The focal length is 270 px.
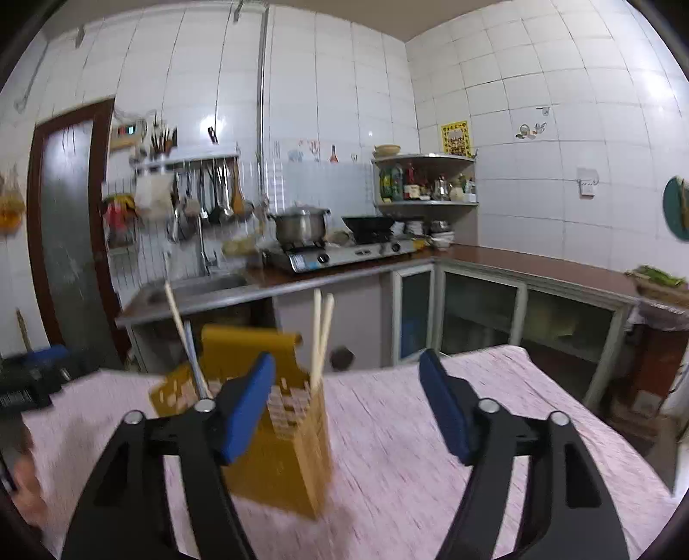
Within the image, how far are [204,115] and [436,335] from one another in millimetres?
1877

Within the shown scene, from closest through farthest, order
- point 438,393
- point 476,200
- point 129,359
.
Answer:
point 438,393 < point 129,359 < point 476,200

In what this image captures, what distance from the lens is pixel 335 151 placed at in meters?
1.606

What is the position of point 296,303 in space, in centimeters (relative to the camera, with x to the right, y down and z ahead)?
(-19.8, 8.2, 106.6)

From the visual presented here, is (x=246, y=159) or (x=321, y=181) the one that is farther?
(x=321, y=181)

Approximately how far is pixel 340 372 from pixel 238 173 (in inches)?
45.79

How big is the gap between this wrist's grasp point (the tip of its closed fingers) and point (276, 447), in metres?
0.093

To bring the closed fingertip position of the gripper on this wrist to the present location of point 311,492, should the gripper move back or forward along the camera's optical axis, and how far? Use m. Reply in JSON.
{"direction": "forward", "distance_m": 0.039}

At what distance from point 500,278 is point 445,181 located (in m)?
0.846

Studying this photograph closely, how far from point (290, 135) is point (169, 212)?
83.8 centimetres

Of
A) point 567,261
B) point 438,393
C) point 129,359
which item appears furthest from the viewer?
point 567,261

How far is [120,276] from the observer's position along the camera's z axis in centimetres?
105.2

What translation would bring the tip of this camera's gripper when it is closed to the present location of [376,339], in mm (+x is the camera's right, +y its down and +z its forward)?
(167, 267, 1266)

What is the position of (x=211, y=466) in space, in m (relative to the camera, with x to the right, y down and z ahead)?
(-0.033, 0.045, 0.047)

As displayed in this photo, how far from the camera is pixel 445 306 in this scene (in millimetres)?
1439

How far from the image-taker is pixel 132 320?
68.2 centimetres

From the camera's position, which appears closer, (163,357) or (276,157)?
(163,357)

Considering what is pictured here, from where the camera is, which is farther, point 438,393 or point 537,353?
point 537,353

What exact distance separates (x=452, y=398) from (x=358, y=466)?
0.235 meters

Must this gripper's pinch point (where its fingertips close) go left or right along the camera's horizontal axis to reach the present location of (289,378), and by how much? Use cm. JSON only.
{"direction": "left", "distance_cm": 5.2}

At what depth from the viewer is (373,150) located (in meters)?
1.765

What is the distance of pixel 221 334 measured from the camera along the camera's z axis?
0.236 meters

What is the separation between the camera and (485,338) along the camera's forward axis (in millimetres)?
1244

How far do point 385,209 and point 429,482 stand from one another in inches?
71.79

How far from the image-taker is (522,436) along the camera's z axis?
0.057 m

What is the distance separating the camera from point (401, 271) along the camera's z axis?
4.256ft

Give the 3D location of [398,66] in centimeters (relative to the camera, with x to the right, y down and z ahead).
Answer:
(46.8, -189.8, 171.9)
